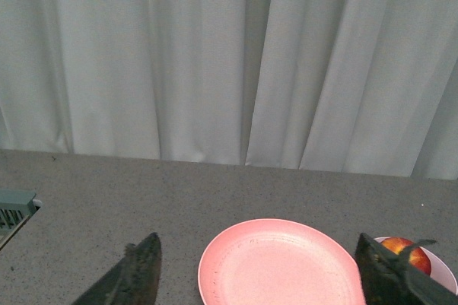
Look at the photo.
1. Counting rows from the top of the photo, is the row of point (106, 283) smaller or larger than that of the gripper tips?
Larger
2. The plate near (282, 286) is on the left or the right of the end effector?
Right
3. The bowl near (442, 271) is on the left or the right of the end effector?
Right
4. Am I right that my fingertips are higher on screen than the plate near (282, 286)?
Yes
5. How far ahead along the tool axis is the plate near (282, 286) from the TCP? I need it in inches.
About 8.6 in
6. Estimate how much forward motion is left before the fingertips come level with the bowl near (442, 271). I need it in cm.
About 22.6 cm
